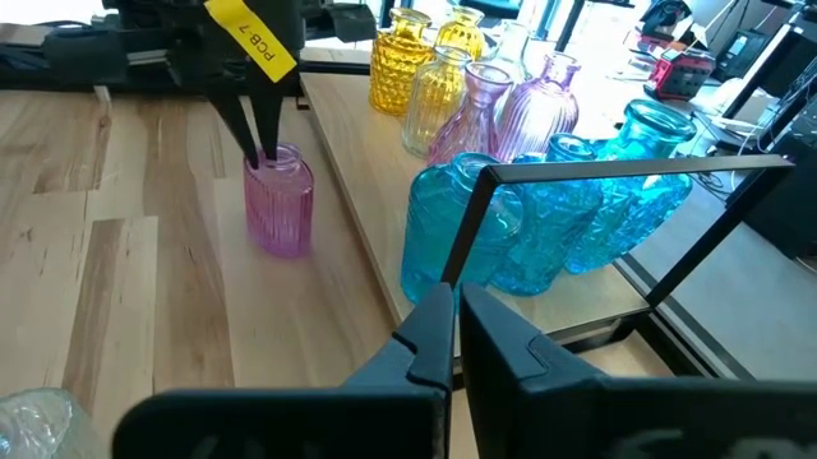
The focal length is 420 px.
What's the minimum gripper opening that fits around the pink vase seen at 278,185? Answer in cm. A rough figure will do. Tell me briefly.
roughly 5 cm

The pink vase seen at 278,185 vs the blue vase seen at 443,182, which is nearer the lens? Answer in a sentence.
That's the blue vase.

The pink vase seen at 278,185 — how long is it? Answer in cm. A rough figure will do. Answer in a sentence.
I'd say 9 cm.

